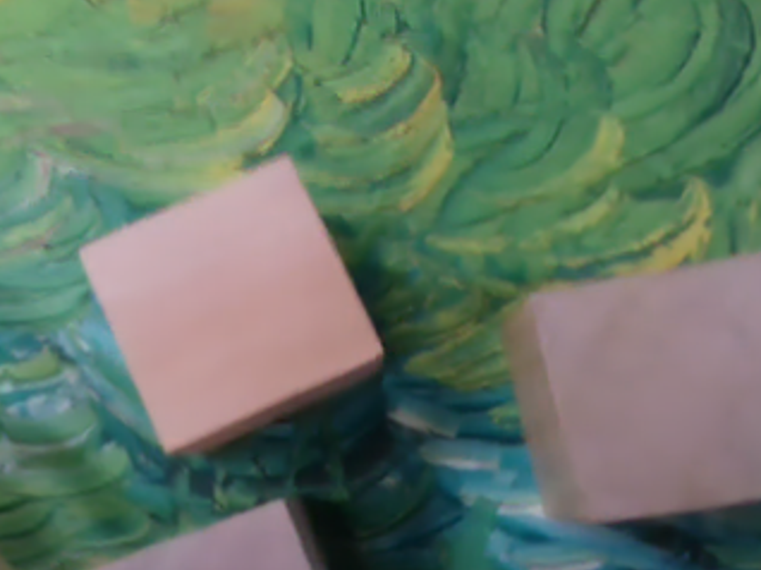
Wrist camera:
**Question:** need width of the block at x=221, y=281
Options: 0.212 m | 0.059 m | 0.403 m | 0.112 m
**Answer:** 0.059 m

